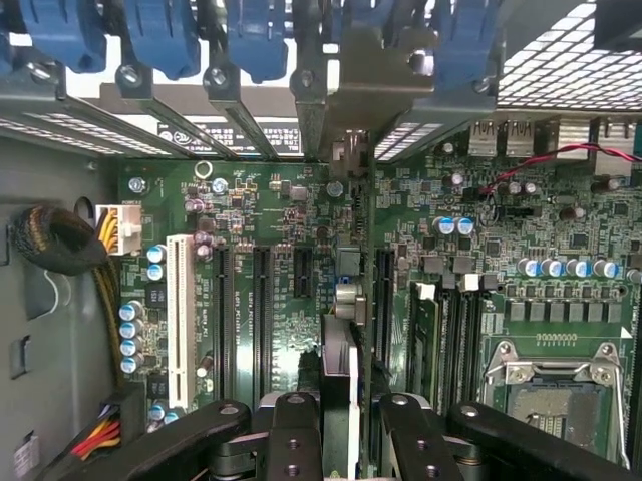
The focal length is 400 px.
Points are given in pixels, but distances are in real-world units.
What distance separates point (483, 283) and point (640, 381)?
112 mm

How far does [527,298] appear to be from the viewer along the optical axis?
20.7cm

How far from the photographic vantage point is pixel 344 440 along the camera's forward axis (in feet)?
0.39

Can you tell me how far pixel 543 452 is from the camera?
0.275 ft

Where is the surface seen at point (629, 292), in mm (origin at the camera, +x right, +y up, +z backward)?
(165, -25, -208)

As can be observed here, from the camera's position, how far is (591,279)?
207mm

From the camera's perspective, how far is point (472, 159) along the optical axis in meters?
0.20

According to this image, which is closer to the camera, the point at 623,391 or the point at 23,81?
the point at 23,81

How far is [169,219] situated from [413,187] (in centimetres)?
12.6

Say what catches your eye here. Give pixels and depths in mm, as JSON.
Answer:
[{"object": "motherboard", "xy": [280, 252], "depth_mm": 203}, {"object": "gpu", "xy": [341, 391], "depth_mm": 118}]

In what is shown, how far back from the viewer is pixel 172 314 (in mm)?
194

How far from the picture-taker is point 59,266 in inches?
5.65

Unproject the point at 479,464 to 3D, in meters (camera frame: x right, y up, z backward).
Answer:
(0.038, -0.053, -0.094)

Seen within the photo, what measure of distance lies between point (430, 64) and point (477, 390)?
183 millimetres

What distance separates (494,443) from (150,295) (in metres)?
0.17

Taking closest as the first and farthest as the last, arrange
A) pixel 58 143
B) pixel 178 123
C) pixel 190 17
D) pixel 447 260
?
pixel 190 17, pixel 178 123, pixel 58 143, pixel 447 260

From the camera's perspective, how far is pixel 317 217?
20.2 centimetres

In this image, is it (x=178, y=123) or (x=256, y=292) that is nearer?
(x=178, y=123)
